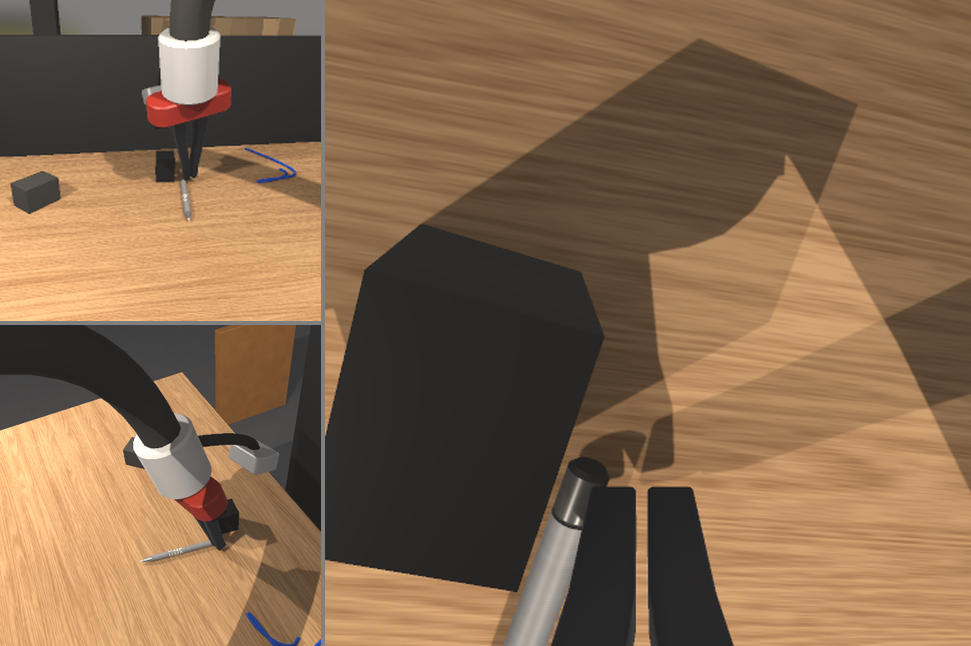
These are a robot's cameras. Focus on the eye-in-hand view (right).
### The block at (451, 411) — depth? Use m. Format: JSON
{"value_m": 0.074}

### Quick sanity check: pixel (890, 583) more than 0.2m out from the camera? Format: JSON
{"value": false}

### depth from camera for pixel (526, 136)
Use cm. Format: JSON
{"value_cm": 10.1}

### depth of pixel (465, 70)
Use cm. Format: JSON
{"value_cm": 9.7}

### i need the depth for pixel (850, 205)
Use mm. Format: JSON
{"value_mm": 115}

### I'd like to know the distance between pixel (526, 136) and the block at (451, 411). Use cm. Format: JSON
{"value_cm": 5.0}

